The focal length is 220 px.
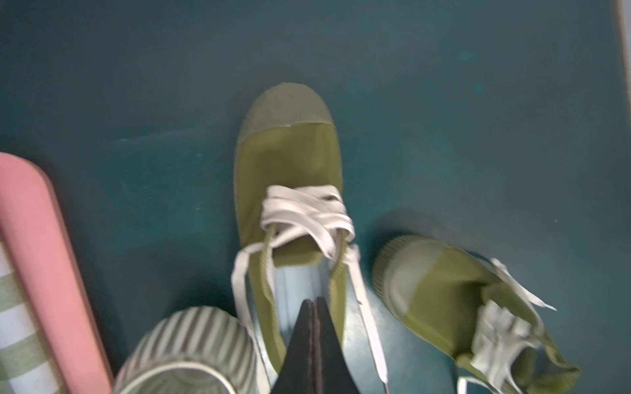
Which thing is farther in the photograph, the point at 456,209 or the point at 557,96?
the point at 557,96

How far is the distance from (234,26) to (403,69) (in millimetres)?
190

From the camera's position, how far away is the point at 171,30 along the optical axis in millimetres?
207

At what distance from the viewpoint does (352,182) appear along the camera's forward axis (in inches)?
9.78

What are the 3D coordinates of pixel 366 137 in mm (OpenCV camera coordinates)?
(62, -58, 251)

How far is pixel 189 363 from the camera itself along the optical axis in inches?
5.67

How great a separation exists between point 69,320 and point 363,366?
285mm

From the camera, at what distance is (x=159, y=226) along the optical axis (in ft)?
0.674

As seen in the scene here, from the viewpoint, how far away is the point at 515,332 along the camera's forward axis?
191mm

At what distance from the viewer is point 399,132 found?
0.855ft

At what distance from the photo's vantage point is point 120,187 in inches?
7.81

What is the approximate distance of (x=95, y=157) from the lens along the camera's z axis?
19.4 cm

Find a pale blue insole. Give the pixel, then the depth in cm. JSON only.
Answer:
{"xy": [295, 290], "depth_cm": 22.8}

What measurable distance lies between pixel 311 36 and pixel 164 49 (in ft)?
0.473

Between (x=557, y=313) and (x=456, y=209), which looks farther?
(x=557, y=313)

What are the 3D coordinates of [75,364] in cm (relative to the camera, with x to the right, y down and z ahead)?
(-19.9, 13.7, 18.4)

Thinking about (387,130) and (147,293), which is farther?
(387,130)

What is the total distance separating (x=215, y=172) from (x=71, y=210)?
12.1cm
